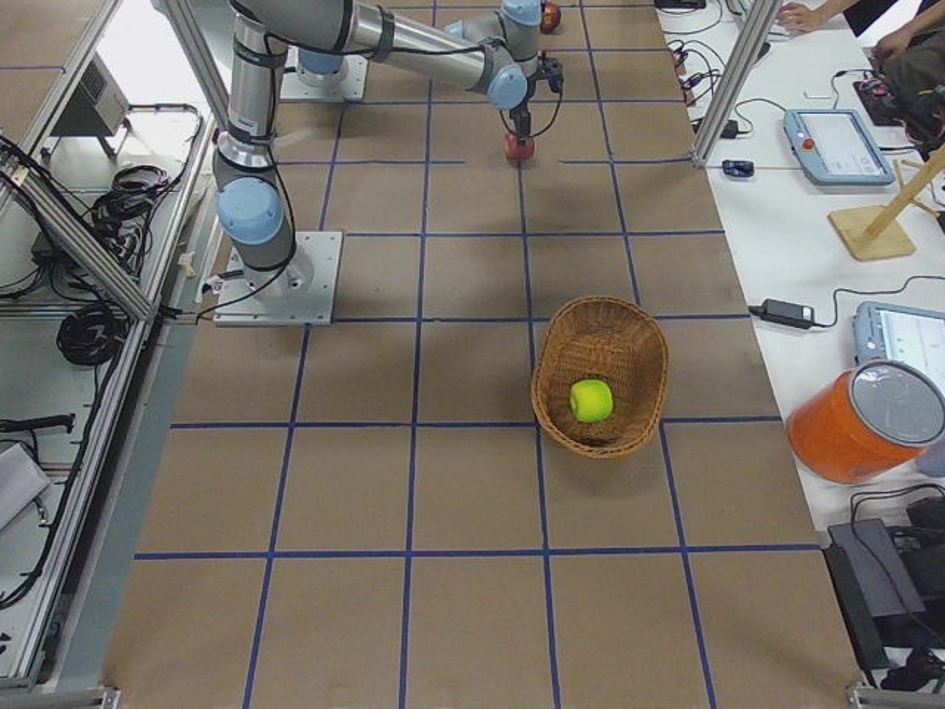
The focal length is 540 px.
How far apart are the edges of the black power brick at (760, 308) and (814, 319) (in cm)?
11.9
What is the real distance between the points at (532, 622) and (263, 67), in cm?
104.1
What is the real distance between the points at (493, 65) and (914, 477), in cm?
114.3
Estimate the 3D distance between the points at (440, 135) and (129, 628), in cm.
128.1
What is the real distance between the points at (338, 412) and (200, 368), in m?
0.314
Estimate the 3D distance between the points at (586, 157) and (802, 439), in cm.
85.0
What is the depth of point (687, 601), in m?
0.904
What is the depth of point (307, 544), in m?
0.955
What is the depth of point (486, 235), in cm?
130.0
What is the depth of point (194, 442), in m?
1.044
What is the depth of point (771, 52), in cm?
177.0
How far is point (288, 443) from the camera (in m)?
1.046
